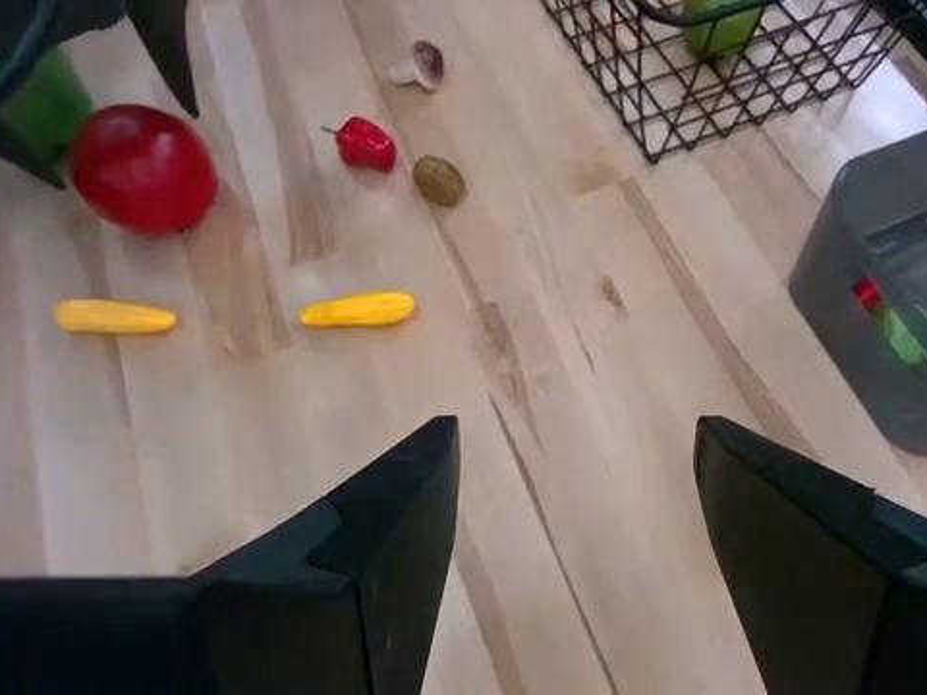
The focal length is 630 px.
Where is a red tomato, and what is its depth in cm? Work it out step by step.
Location: (140, 161)
Opposite edges: (118, 222), (171, 117)
Apparent span = sqrt((171 - 118)**2 + (222 - 117)**2) = 118 px
Actual span ~ 6.3 cm
Distance = focal length * actual span / apparent span = 630 * 6.3 / 118 = 33.6 cm
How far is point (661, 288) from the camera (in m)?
0.35
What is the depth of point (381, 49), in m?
0.43
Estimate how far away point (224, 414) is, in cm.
32.1
